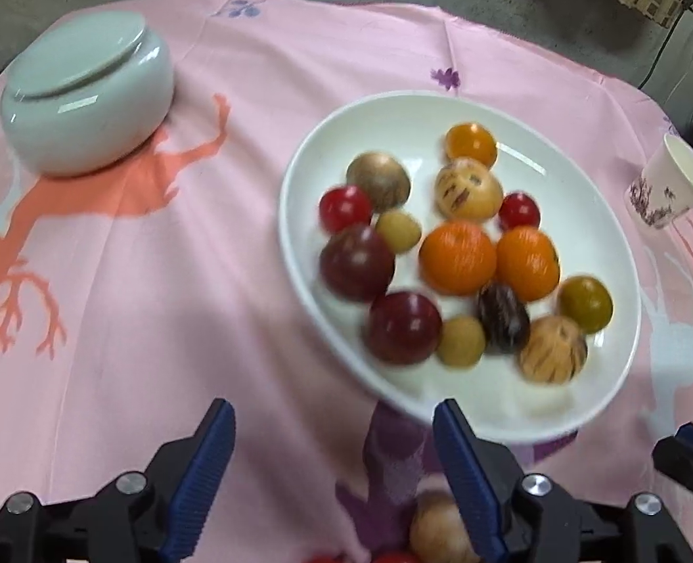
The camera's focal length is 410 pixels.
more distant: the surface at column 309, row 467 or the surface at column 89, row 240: surface at column 89, row 240
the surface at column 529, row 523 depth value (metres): 0.065
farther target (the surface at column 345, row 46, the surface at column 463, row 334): surface at column 345, row 46
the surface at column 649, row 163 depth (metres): 0.289
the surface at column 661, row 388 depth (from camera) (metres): 0.241
